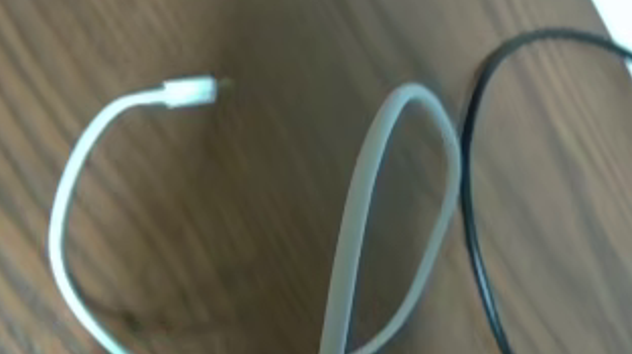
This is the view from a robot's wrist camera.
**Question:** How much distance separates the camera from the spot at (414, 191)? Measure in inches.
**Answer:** ~11.1 inches

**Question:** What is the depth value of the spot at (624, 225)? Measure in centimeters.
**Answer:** ~34.0 centimeters

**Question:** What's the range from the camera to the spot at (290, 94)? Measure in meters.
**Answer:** ~0.261 meters

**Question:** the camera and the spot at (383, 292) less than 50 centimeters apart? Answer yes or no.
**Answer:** Yes

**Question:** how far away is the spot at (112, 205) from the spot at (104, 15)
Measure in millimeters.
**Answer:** ~68 millimeters

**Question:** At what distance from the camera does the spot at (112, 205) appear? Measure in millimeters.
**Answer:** ~221 millimeters

